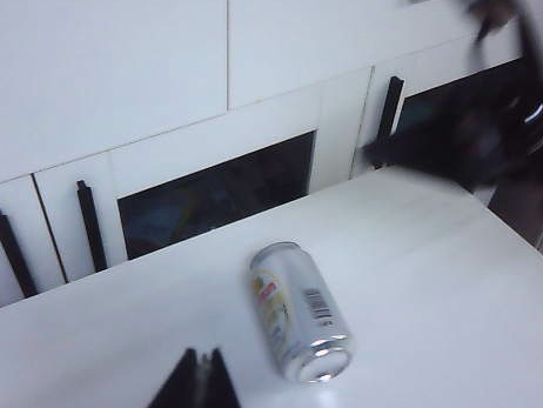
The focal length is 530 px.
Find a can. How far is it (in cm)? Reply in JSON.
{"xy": [308, 334], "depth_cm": 43.1}
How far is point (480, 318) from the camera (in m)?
0.517
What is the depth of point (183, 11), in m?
0.460
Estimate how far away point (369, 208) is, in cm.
62.5
